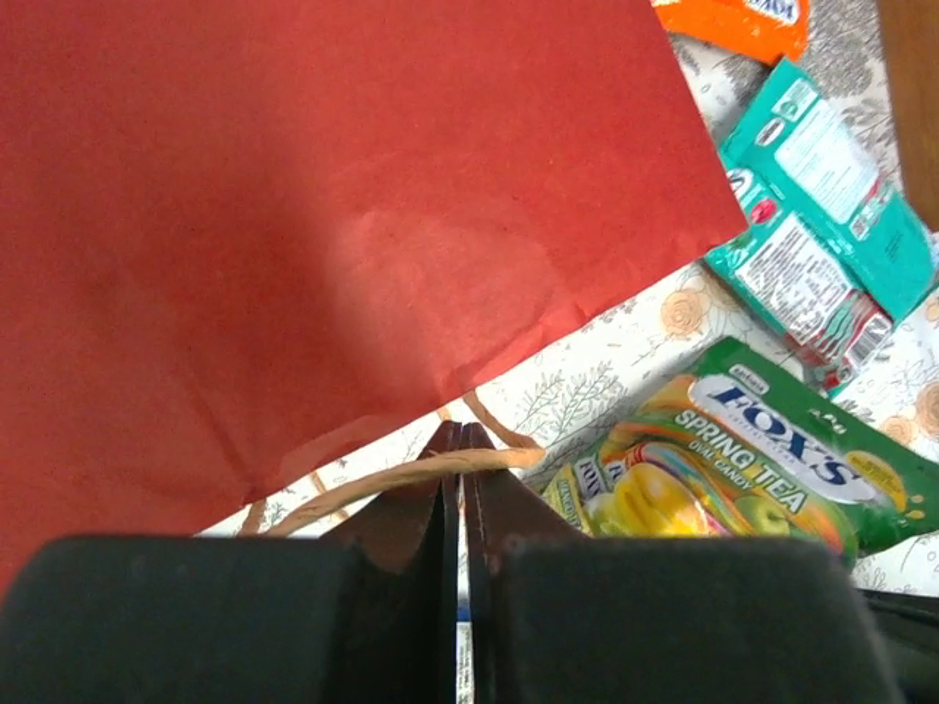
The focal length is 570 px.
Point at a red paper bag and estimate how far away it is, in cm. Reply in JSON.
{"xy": [295, 219], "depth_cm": 16.1}
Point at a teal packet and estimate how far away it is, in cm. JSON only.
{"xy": [832, 263], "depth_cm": 33.1}
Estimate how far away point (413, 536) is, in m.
0.076
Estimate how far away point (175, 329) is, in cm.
16.5
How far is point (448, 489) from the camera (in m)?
0.099
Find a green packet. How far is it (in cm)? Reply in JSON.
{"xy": [735, 451], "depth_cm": 26.8}
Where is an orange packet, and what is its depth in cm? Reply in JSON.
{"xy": [768, 30], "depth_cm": 33.3}
